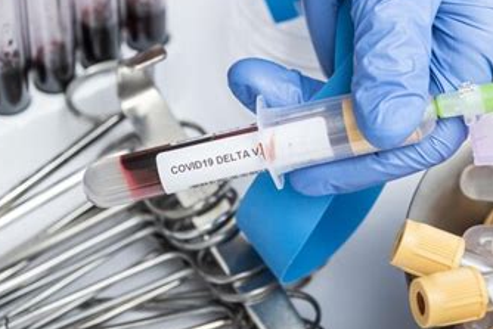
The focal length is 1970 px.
1. Measure longest side of the tan rubber stopper at pixel (447, 297). Use centimeters.
2.3 centimeters
2. Before the grasp: does the tan rubber stopper at pixel (447, 297) fit within a 2.6 centimeters grip aperture?
(A) No
(B) Yes
(B) Yes
